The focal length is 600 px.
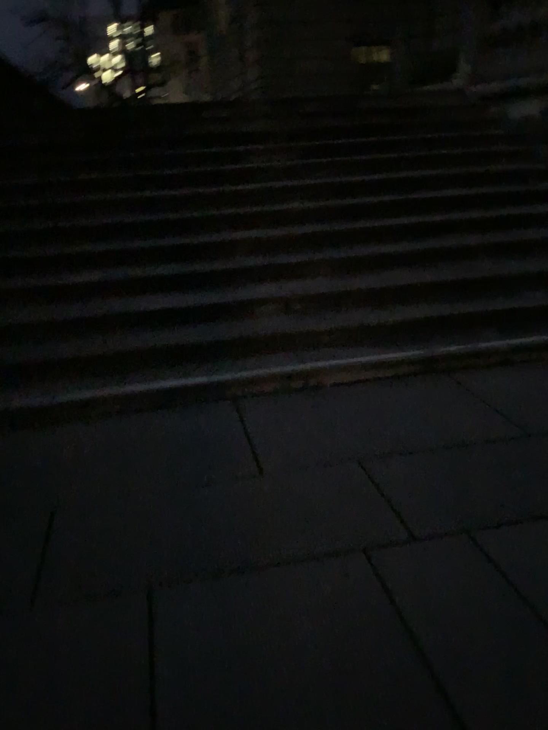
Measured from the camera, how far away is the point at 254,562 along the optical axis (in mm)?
2055

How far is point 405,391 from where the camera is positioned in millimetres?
3471

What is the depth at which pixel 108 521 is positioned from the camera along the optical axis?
2.29 meters

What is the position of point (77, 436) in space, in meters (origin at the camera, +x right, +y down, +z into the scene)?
(-0.98, 0.40, 3.02)

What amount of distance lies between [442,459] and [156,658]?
1520 millimetres

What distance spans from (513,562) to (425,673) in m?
0.59

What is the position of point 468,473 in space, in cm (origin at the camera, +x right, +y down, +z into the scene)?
(83, 49, 256)

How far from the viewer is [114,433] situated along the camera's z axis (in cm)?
304

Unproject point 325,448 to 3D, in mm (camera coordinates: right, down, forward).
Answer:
(246, 425, 2828)

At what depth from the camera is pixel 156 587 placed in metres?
1.95

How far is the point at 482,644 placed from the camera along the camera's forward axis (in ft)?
5.57

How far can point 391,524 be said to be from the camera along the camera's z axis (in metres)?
2.23

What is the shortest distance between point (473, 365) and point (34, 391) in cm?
260

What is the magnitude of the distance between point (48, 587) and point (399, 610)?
3.68 ft

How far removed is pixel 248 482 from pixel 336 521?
17.9 inches

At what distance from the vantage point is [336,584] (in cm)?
194

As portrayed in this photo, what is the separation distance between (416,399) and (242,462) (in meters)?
1.15

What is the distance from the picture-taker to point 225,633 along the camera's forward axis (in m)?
1.76
